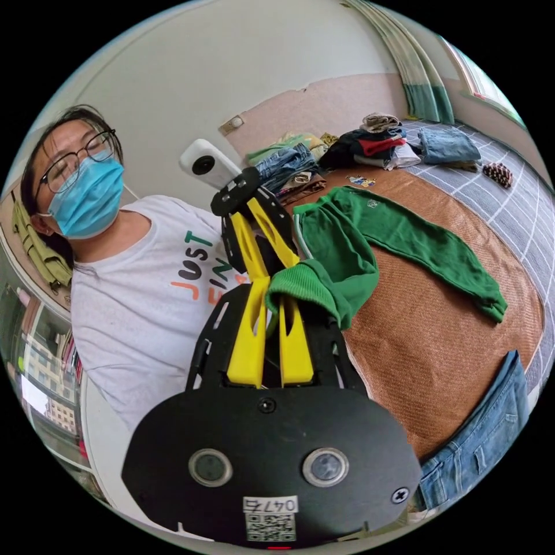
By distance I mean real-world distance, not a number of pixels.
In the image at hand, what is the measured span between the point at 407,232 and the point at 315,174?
0.665 metres

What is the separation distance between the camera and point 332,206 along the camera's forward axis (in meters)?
0.668

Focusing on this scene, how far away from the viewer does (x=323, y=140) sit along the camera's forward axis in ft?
3.724

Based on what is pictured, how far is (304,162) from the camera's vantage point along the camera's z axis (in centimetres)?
76.1

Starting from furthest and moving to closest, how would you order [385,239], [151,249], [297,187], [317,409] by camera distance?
1. [297,187]
2. [385,239]
3. [151,249]
4. [317,409]

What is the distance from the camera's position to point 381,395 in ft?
0.995

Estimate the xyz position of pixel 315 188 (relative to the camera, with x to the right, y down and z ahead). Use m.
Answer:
(0.211, -0.552, 0.852)

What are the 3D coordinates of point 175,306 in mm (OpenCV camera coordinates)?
(-232, 55, 314)

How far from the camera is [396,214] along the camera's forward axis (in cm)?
51.8

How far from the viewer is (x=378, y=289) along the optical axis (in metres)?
0.441

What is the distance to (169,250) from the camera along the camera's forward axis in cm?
34.1

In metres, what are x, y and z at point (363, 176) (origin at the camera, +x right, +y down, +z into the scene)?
(0.477, -0.598, 0.736)

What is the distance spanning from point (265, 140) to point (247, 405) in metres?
1.733

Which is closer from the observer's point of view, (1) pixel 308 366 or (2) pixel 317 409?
(2) pixel 317 409

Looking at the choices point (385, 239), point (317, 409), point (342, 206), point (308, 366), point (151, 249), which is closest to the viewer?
point (317, 409)

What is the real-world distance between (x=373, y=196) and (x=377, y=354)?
0.656 metres

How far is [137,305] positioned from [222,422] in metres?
0.349

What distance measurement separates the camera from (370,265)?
1.527ft

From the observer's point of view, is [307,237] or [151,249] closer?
[151,249]

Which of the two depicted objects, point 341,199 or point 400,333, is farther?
point 341,199

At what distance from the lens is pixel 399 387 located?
29.1cm

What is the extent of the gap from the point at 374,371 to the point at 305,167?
0.995 metres

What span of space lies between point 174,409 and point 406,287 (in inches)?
21.72
